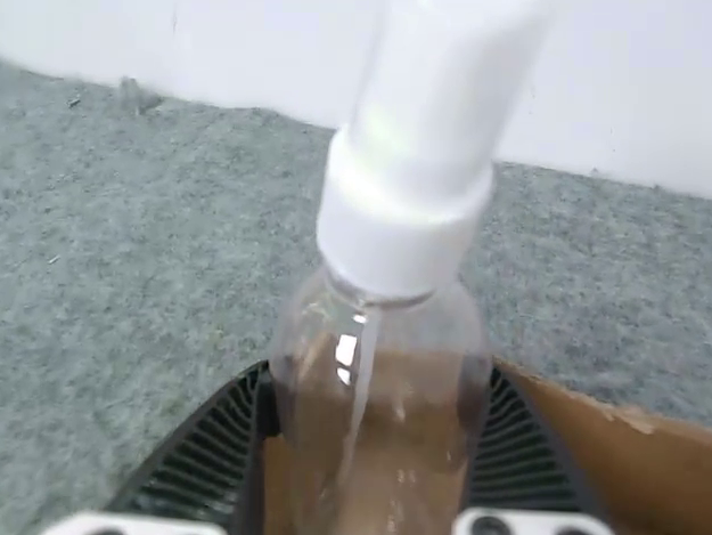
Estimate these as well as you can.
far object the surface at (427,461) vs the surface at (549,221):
The surface at (549,221)
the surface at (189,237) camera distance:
258 millimeters
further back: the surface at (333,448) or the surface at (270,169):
The surface at (270,169)
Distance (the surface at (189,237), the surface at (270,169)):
63 millimeters
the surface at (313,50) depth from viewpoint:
287 millimeters
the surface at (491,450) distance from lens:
97 millimeters
